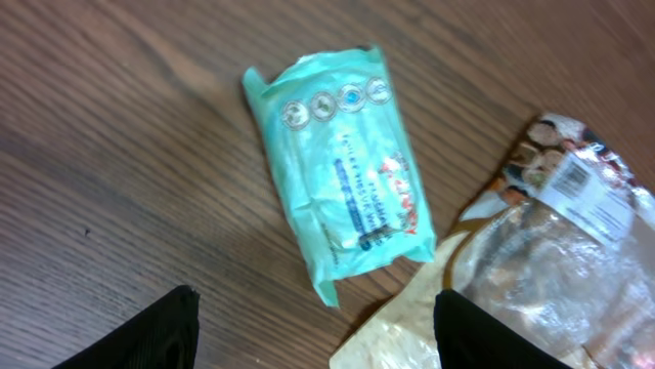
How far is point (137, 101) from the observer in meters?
0.158

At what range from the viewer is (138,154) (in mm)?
161

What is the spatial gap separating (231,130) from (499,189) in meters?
0.170

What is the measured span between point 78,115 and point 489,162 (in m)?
0.237

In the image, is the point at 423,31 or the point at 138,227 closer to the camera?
the point at 138,227

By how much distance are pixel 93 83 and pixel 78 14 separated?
0.099 ft

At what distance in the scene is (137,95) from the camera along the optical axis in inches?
6.22

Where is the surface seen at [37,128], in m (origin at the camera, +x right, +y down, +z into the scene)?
(-0.129, -0.024, 0.148)

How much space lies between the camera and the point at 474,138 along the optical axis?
0.715 ft

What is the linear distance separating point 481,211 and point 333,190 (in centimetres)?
10.8

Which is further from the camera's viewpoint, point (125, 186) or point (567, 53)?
point (567, 53)

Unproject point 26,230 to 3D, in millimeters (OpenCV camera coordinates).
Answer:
(-137, 21, 150)

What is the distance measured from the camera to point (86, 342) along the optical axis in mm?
162

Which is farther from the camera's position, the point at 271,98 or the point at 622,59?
the point at 622,59

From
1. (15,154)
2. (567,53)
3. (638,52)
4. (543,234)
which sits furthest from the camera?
(638,52)

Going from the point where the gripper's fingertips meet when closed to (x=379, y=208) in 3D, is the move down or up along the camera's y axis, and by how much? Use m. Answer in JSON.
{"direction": "up", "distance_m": 0.022}

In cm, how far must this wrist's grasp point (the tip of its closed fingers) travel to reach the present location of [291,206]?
7.6

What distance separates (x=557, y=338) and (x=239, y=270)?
0.616 ft

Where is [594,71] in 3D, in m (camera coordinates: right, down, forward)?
(0.200, -0.083, 0.243)

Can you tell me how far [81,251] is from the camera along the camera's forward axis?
0.158 m

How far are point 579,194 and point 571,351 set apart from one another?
9.1 cm

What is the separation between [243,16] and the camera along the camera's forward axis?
0.552 ft

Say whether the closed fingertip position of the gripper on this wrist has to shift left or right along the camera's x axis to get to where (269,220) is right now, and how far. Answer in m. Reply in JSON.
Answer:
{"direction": "left", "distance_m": 0.030}

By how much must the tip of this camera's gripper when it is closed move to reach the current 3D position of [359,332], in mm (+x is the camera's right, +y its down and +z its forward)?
(21, 55, 104)

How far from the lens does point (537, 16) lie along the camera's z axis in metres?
0.223

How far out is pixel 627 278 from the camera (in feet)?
0.628

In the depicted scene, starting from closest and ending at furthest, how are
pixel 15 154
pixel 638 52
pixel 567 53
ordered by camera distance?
pixel 15 154, pixel 567 53, pixel 638 52
